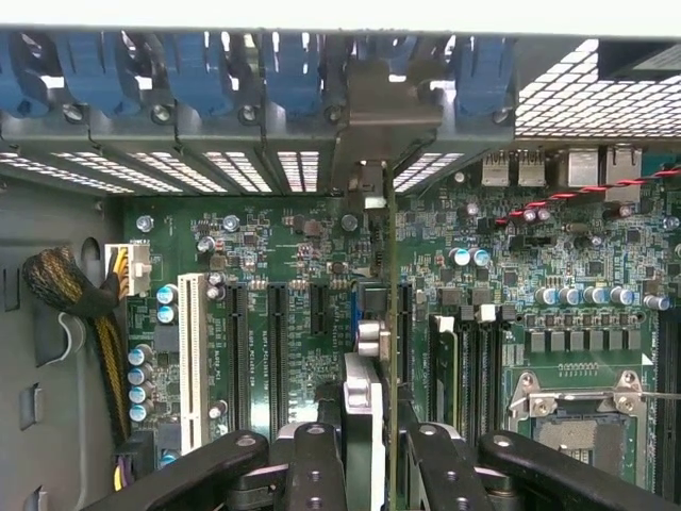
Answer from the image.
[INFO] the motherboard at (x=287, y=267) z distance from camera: 21.0 centimetres
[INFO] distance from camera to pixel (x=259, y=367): 21.0 centimetres
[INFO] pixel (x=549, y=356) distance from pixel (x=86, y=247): 23.3 centimetres
